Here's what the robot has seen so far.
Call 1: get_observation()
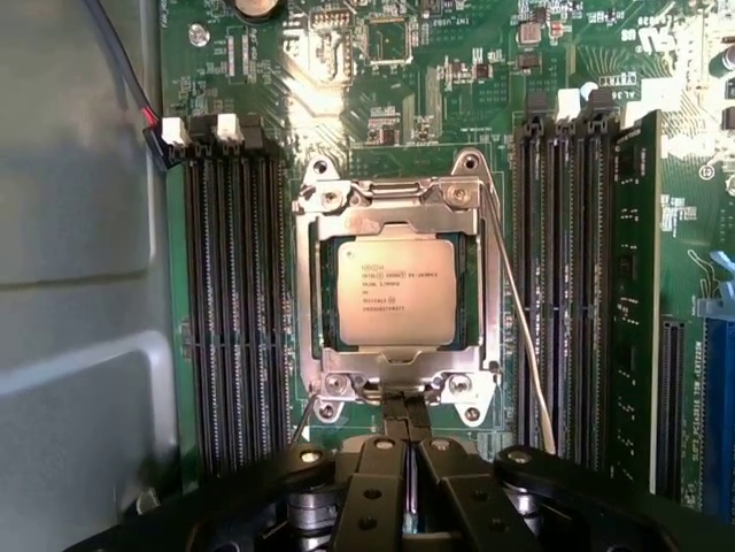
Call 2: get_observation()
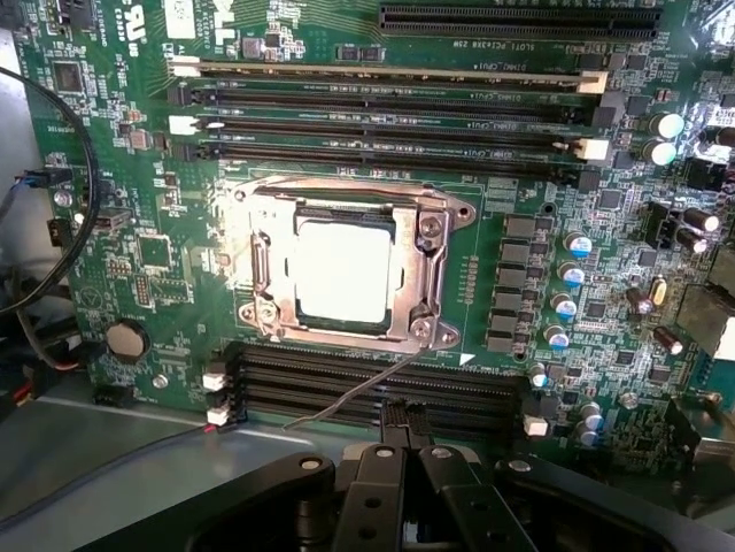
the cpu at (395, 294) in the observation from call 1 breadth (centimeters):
4.4
